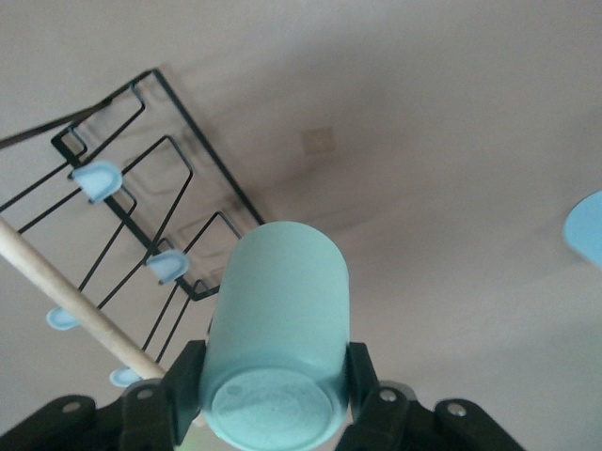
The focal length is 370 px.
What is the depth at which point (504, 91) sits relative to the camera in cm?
31.0

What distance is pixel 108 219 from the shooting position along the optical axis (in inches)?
15.50

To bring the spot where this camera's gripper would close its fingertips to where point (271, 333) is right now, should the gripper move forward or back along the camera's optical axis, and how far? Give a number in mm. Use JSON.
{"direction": "back", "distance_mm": 36}

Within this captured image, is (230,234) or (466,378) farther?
(466,378)

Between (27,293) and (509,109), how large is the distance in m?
0.583

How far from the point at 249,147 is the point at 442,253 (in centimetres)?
23.4

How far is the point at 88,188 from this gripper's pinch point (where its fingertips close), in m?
0.149

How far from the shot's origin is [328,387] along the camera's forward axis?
0.409 ft

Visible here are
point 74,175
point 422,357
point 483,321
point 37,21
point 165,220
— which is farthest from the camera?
point 422,357

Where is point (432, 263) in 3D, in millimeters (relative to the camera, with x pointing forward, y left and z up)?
(404, -143, -41)

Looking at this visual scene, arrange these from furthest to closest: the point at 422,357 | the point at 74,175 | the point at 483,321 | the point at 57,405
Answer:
the point at 422,357 → the point at 483,321 → the point at 74,175 → the point at 57,405

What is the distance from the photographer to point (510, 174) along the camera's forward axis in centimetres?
34.8

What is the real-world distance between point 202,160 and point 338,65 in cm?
15.4

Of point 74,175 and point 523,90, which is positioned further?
point 523,90

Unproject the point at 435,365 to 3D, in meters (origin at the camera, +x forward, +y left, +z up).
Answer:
(0.486, -0.178, -0.187)

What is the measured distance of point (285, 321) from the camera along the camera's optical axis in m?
0.133

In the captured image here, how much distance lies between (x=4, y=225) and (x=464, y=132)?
34.6 cm

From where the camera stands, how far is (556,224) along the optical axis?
372mm

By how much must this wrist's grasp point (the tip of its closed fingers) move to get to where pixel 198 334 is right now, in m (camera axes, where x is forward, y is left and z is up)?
(0.311, 0.126, -0.082)

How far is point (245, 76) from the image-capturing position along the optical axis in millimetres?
315

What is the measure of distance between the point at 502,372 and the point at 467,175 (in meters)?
0.302

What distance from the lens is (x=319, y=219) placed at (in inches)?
15.10

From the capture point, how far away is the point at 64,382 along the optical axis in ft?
1.810

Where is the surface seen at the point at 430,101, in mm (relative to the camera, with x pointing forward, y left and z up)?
(318, -111, 110)

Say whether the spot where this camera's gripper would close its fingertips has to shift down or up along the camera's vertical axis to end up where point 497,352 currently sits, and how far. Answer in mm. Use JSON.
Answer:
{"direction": "down", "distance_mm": 104}

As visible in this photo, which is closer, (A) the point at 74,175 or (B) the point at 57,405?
(B) the point at 57,405

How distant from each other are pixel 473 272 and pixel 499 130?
0.526 feet
